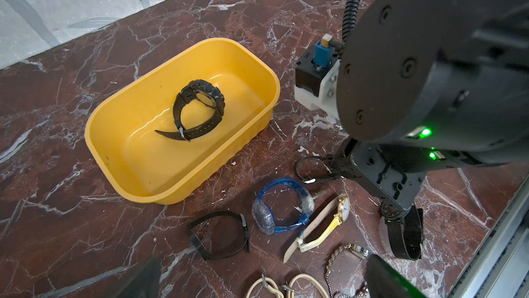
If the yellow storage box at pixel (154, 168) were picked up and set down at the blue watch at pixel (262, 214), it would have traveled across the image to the right.
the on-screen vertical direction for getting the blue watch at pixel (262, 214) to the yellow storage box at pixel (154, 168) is up
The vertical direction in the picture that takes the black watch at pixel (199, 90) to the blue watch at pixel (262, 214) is down.
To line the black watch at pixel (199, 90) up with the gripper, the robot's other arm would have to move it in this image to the right.
